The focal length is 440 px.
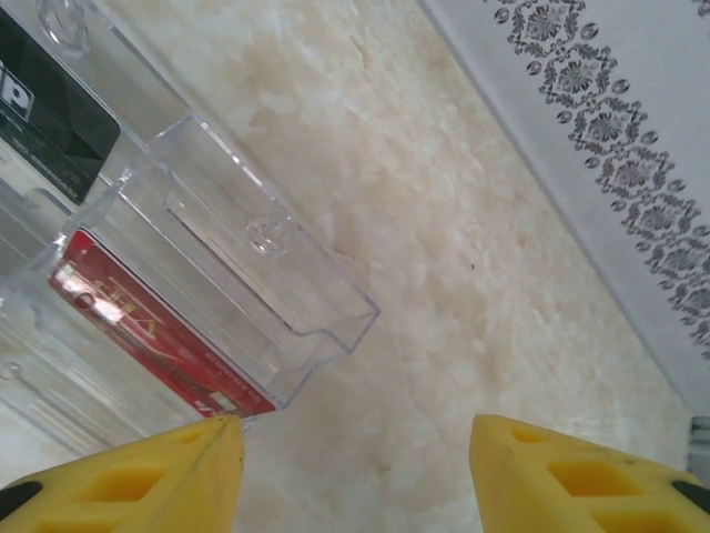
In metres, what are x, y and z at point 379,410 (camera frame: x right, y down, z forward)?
(0.016, 0.089, 0.281)

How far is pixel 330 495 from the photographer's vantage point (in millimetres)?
248

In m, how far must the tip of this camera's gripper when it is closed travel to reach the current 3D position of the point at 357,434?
0.185

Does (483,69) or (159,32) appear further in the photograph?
(483,69)

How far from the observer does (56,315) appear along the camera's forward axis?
192 millimetres

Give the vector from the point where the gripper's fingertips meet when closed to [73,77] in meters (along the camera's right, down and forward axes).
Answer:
(-0.082, -0.091, 0.032)

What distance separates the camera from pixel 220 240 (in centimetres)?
24.5

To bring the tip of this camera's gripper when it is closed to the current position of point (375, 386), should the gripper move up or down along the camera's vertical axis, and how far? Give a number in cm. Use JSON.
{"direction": "down", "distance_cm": 4.0}

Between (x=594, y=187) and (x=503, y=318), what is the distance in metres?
0.212

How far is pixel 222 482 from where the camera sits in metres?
0.082

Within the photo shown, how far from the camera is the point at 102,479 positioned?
0.069 m

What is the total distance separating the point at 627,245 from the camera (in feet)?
1.634

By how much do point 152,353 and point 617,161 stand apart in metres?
0.472

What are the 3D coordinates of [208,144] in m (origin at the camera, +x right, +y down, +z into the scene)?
(-0.086, -0.074, 0.254)

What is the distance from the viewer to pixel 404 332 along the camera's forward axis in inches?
12.15

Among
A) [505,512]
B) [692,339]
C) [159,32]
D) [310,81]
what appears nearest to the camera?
[505,512]

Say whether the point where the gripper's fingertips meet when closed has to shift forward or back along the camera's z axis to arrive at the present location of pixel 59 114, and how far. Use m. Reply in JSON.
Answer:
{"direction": "forward", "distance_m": 0.042}

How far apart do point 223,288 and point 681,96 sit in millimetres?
425

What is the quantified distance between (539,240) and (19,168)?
16.58 inches

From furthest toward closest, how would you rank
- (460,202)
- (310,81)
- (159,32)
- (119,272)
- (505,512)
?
(460,202), (310,81), (159,32), (119,272), (505,512)

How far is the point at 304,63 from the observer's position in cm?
31.2

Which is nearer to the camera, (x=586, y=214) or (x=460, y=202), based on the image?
(x=460, y=202)

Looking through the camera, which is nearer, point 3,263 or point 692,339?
point 3,263

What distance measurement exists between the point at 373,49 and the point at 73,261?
301 millimetres

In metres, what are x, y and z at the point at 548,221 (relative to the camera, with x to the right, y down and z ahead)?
(0.206, -0.053, 0.462)

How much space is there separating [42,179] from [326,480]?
0.213 meters

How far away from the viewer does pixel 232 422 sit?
0.287ft
